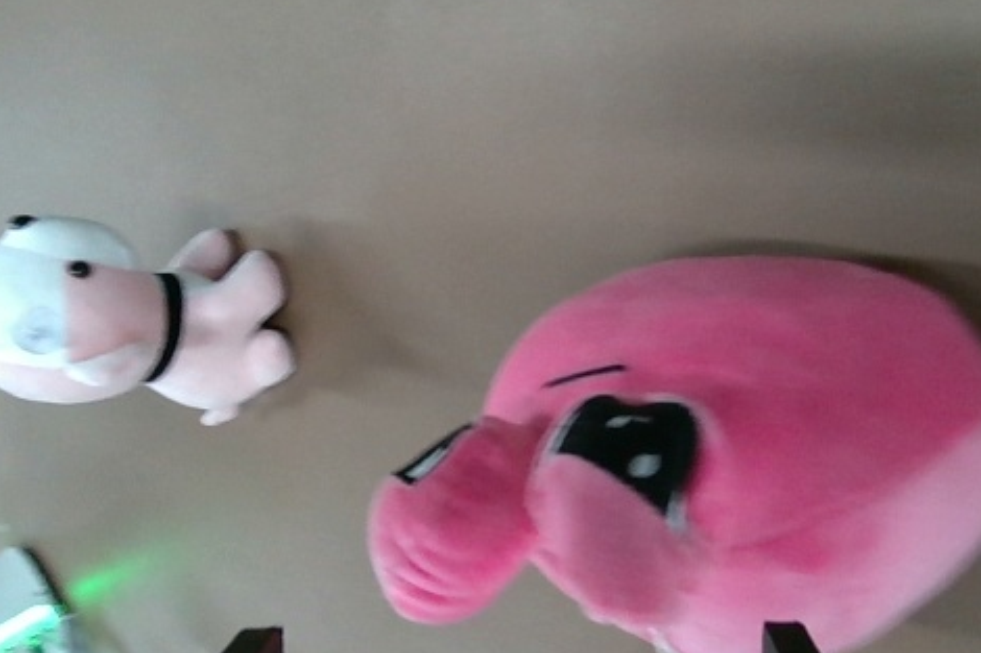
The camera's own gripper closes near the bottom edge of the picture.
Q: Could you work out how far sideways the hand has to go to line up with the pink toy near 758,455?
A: 6 cm to the right.
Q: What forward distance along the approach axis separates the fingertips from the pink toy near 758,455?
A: 4 cm.
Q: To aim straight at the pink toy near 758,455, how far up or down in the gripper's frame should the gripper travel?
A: 3 cm up.
